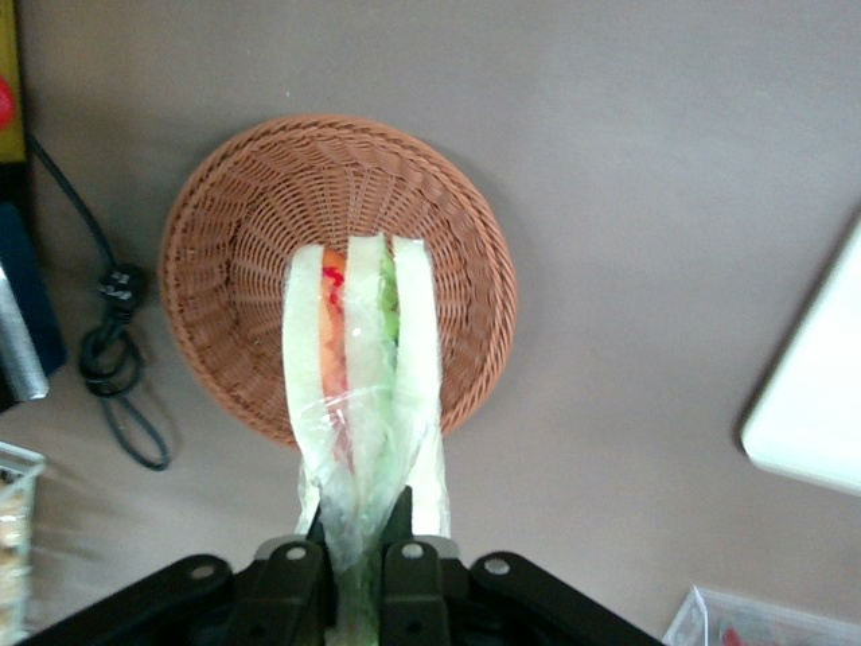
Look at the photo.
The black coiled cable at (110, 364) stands 1 in high.
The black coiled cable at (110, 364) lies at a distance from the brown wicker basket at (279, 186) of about 10 in.
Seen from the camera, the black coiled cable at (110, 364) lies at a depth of 20 in.
